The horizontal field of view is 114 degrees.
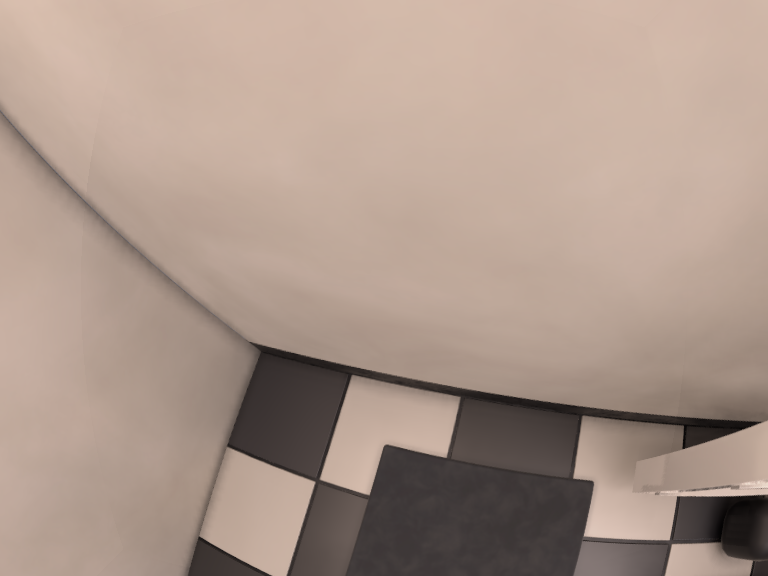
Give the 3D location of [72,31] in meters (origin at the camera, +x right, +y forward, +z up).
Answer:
(-0.282, 0.211, 0.232)

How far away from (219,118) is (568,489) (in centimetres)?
93.4

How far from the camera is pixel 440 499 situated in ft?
2.582

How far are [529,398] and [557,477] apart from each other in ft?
0.677

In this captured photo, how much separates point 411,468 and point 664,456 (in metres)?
0.557

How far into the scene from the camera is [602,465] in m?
0.739

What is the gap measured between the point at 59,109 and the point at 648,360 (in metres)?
0.865

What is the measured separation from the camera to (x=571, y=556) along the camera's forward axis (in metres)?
0.645

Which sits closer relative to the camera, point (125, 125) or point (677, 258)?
point (677, 258)

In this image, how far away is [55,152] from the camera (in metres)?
0.400

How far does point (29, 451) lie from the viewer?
0.423 m

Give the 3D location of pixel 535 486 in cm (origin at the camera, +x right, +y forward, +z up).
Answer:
(34.4, 75.1, -45.1)

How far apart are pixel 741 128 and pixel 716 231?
4.28 inches

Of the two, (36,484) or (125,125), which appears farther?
(36,484)

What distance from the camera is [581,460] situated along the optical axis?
75.9 centimetres

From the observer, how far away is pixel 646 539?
24.22 inches

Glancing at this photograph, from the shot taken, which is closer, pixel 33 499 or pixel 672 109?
pixel 672 109

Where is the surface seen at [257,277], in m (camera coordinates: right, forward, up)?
(-0.202, 0.593, 0.017)

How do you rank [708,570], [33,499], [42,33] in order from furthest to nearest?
[708,570] → [33,499] → [42,33]

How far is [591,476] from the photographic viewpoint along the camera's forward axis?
0.734 m

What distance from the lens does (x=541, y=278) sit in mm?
381

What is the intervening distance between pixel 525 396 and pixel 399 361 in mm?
293

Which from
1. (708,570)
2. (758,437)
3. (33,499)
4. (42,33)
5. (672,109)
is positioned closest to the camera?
(672,109)
